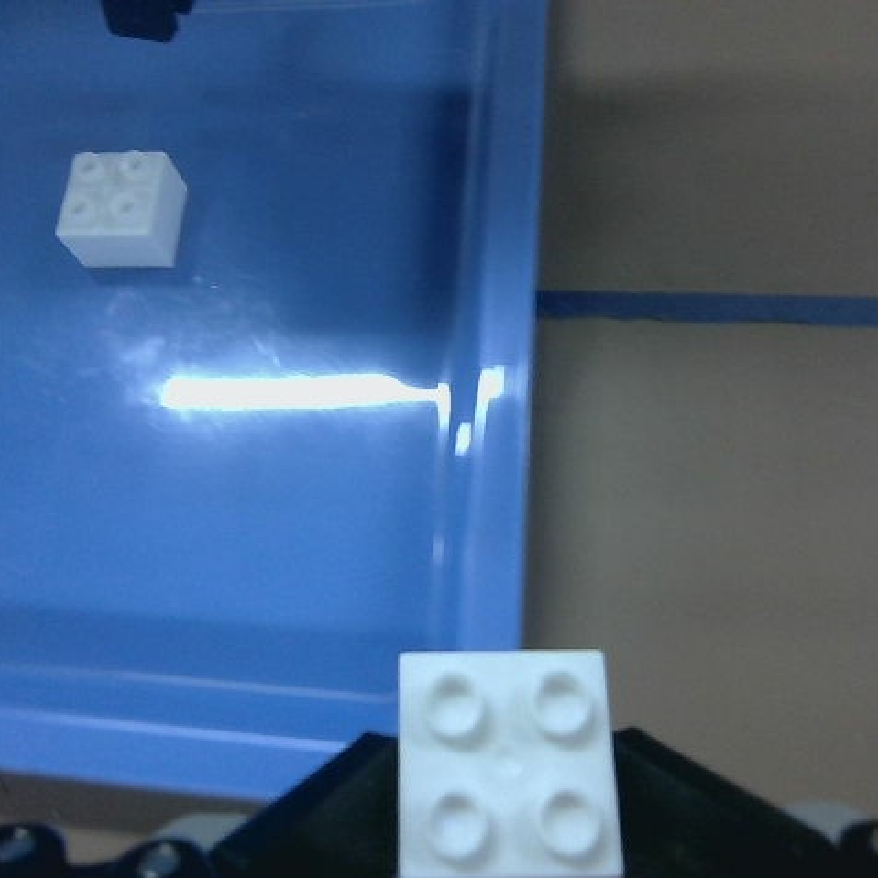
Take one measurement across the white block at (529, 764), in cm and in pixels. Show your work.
Actual size ≈ 2.9 cm
Opposite edges: (400, 767), (612, 763)
Size in pixels = √((612 − 400)² + (767 − 763)²) = 212 px
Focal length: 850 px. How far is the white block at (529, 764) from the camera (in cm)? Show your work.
Distance = focal length × actual size ÷ size in pixels = 850 × 2.9 ÷ 212 = 11.6 cm
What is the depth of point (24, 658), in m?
0.247
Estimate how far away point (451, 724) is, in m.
0.119
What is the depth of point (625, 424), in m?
0.253
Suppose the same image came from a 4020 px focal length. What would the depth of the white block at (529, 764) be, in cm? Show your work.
Distance = focal length × actual size ÷ size in pixels = 4020 × 2.9 ÷ 212 = 55.0 cm
